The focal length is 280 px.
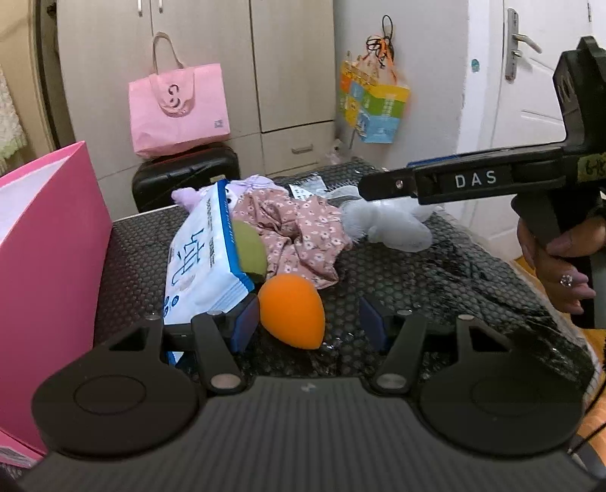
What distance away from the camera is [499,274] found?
0.685 feet

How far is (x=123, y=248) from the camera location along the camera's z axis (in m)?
0.254

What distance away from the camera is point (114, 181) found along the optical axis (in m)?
0.858

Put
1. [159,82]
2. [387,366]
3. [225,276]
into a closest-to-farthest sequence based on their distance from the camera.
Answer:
1. [387,366]
2. [225,276]
3. [159,82]

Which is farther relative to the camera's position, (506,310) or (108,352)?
(506,310)

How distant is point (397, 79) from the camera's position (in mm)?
729

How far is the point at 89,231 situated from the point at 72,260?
2.30 inches

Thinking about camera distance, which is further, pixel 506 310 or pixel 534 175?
pixel 506 310

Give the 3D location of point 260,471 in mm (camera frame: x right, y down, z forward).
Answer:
(-8, 40, 34)

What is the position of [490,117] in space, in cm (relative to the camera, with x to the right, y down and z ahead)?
(50.3, -31.7, 60.5)

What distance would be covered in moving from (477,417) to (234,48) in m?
1.081

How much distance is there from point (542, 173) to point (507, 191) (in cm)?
2.1

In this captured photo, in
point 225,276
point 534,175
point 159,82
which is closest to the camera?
point 534,175

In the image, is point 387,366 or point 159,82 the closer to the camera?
point 387,366

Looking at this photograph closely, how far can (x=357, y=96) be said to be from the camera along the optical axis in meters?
0.808

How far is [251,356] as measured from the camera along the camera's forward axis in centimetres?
16.4

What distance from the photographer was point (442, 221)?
0.277m

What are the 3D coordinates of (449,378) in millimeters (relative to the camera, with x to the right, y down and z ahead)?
(35, 36, 57)

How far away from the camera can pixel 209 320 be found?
0.094m

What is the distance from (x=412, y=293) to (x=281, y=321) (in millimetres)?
105

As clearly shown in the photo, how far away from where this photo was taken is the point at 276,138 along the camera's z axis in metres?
1.098

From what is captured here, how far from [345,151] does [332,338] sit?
1.095 m

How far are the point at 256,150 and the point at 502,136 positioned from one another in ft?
2.919
